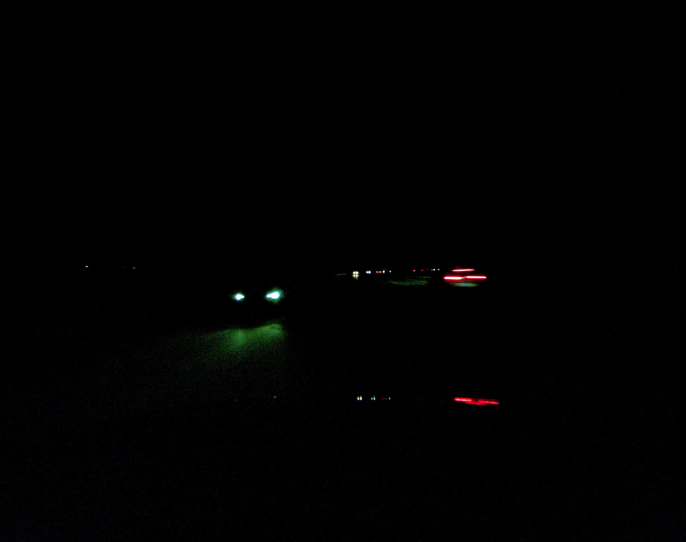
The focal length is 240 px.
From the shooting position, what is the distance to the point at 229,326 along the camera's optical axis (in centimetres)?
774

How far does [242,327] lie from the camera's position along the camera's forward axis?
25.1 feet

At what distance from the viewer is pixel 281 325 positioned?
24.9ft

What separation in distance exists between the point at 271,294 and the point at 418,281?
19429mm

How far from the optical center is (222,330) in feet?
23.7

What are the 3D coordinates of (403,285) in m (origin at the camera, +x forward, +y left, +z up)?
(20.49, -5.01, -1.01)

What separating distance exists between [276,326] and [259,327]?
1.74ft

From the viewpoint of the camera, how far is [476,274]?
12.0 m

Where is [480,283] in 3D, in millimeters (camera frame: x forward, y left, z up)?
(11872, -6704, -462)

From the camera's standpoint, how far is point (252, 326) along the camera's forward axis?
770cm

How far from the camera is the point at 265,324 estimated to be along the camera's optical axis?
7871 millimetres

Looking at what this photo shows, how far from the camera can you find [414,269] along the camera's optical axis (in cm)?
3363

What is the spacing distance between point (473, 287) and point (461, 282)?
0.67m

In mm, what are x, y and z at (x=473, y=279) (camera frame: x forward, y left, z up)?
(11902, -6361, -271)

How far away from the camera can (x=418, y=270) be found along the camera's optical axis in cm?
3345
